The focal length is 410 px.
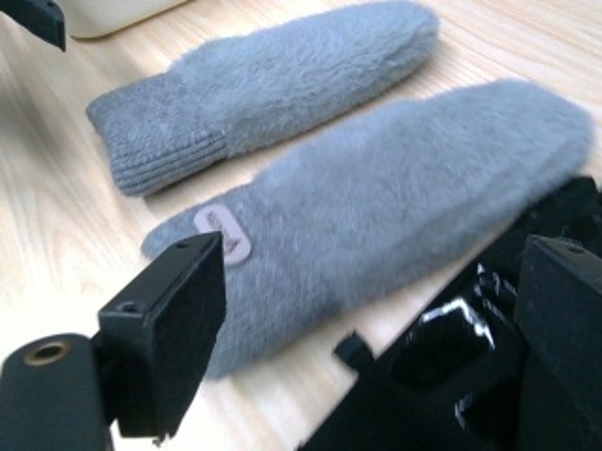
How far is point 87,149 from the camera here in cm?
27.3

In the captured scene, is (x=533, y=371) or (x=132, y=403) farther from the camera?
(x=533, y=371)

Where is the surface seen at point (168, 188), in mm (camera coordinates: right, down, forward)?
(-77, -21, 244)

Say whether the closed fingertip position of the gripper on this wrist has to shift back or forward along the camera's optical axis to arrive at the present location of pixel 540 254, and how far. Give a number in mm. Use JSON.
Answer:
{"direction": "back", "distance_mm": 28}

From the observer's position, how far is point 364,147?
0.20 meters

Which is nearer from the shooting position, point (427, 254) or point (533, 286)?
point (533, 286)

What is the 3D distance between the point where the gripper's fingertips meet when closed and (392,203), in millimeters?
77

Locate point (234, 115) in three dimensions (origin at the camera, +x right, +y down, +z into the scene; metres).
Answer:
(-0.037, -0.062, 0.232)

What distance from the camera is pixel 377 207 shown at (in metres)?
0.18

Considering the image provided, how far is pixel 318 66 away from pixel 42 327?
201mm

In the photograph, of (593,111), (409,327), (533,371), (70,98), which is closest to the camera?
(533,371)

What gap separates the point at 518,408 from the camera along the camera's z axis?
14.2 centimetres

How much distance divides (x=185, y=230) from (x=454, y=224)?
4.75 inches

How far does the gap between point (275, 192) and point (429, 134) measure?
0.266ft

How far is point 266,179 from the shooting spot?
0.658 ft

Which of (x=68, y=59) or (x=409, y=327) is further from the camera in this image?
(x=68, y=59)

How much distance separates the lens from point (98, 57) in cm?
33.1

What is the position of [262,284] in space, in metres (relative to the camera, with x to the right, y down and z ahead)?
(-0.015, 0.024, 0.166)

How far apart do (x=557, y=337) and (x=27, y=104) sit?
1.170 ft

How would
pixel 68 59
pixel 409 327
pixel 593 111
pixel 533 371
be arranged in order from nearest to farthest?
pixel 533 371
pixel 409 327
pixel 593 111
pixel 68 59

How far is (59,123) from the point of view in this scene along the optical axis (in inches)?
11.50

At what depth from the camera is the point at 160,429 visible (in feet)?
0.23

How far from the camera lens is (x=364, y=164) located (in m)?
0.19

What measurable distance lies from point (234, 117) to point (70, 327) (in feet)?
0.44

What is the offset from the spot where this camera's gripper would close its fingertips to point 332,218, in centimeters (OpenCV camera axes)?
(-0.3, -0.9, 7.1)

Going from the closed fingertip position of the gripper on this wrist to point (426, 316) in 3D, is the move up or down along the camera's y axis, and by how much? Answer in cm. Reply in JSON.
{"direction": "down", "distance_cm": 3.2}

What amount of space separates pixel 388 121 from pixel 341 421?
0.461 feet
